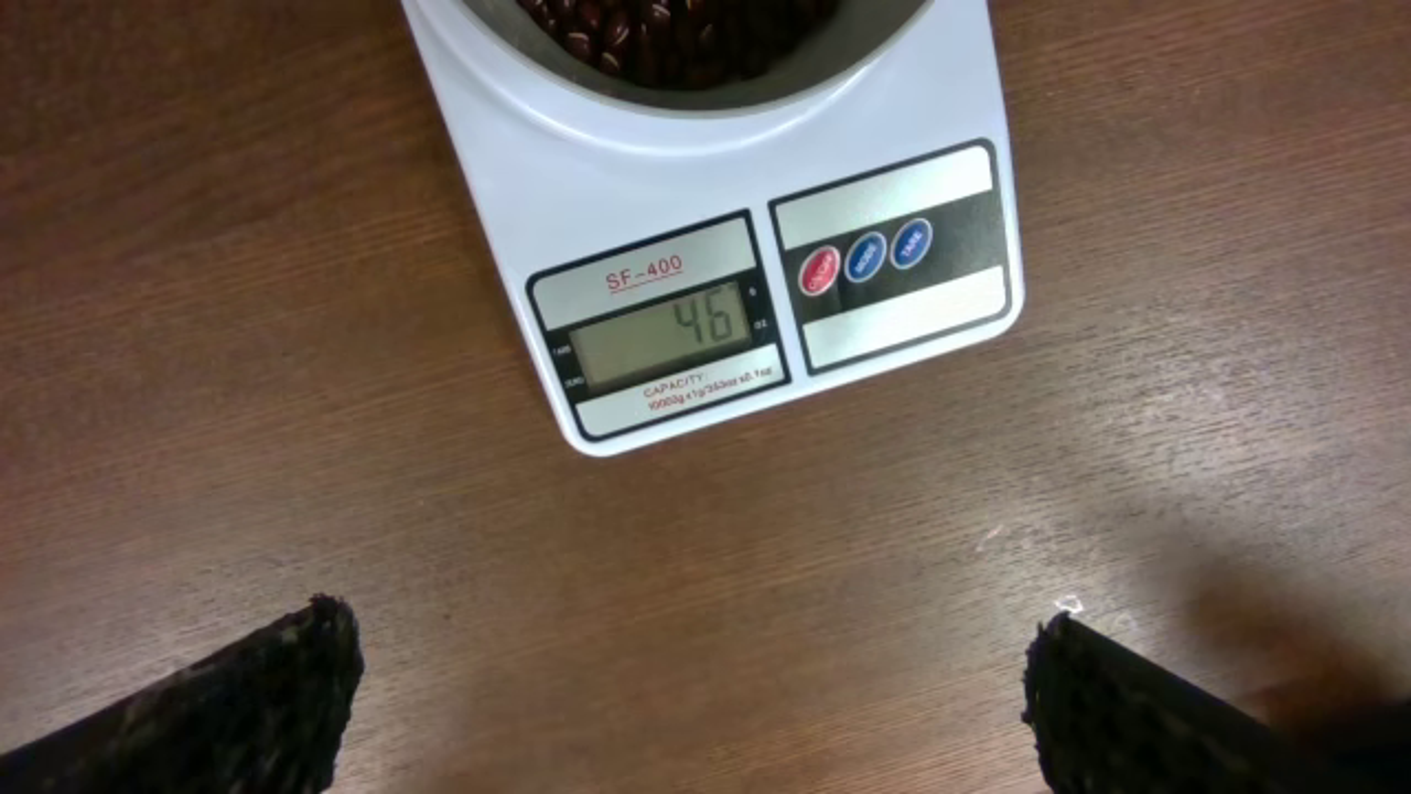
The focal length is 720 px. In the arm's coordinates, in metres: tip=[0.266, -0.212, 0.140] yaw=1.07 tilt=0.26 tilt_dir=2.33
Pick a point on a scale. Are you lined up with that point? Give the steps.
Scale: pixel (497, 188)
Where the gripper would land: (669, 417)
Error right in the picture ≈ -0.049 m
Error up in the picture ≈ 0.068 m
Picture right, in the arm's axes = (cos(yaw), sin(yaw)) = (cos(1.07), sin(1.07)) = (0.480, 0.877)
Picture up, in the arm's axes = (-sin(yaw), cos(yaw)) = (-0.877, 0.480)
Move = error right × picture right + error up × picture up = -0.049 × (0.480, 0.877) + 0.068 × (-0.877, 0.480) = (-0.083, -0.010) m
Target = tip + move = (0.266, -0.212) + (-0.083, -0.010) = (0.183, -0.222) m
Length of the move = √((-0.083)² + (-0.010)²) = 0.084 m
Lined up (within 0.02 m)? 0.084 ≥ 0.02, so no
